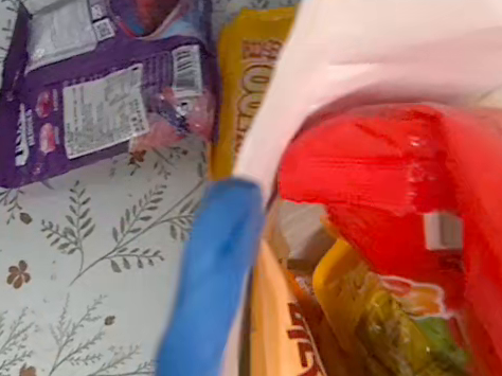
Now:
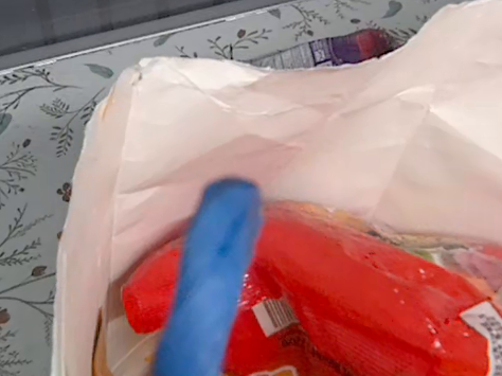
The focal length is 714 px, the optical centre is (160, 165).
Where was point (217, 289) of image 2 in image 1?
moved
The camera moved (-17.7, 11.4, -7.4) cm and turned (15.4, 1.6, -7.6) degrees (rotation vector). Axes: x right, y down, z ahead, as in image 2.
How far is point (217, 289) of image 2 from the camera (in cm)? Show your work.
Same point in image 1: it moved, so can't triangulate
Depth ≈ 8.5 cm
